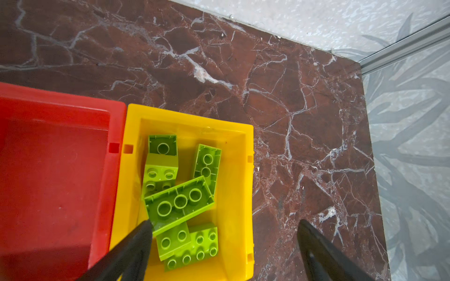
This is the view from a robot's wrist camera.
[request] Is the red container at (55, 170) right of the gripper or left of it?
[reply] left
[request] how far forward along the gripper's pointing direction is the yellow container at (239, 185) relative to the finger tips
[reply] around 2.7 in
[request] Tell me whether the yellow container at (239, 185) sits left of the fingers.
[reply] no
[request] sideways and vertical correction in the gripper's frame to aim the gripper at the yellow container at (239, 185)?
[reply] right 0.7 in / down 1.1 in
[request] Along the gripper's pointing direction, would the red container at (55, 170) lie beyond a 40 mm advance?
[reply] yes
